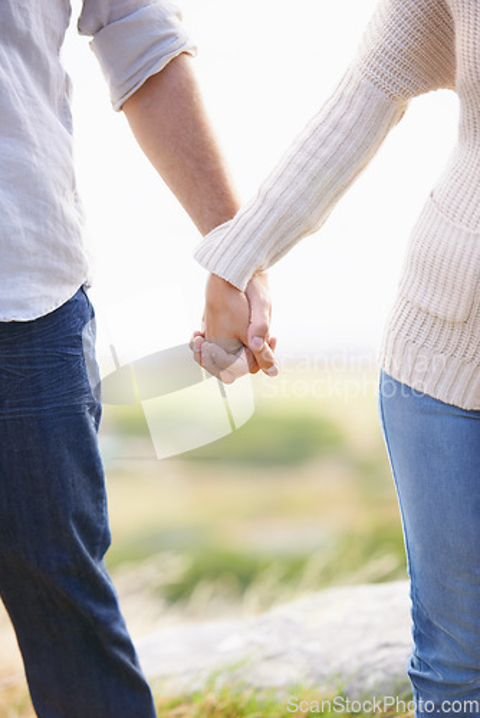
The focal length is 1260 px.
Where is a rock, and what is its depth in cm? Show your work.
Position in the image: (295, 645)
Endpoints: (142, 662), (410, 633)
Span in pixels = sqrt((410 - 142)**2 + (662 - 633)**2) = 270 px
True span ~ 75.0 cm
Depth = focal length * true span / span in pixels = 1260 * 75.0 / 270 = 350.0 cm
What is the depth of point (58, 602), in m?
2.247
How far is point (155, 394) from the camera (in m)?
2.525
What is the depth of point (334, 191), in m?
2.319
